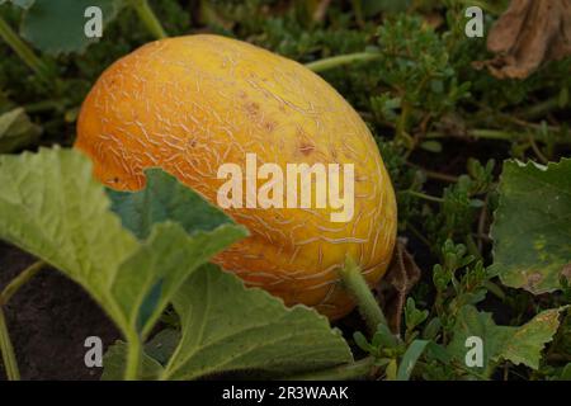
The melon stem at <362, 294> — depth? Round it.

38 inches.

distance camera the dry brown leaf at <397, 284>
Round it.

40 inches.

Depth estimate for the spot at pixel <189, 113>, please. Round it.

38 inches.

